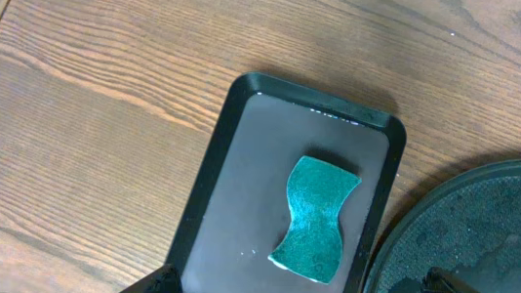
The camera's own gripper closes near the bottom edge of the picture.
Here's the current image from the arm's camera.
Prompt: Tell me the sideways offset of the black tray seen at (x=283, y=122) relative to the end effector. Measure in centimetres.
Response: 2.1 cm left

Prompt: Compute the distance between the fingertips and the green sponge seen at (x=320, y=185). Measure in centimetres.
Response: around 22.7 cm

Prompt: How far does the TCP still need to travel forward to reach the level of the black tray seen at (x=283, y=122)? Measure in centimetres.
Response: around 27.8 cm

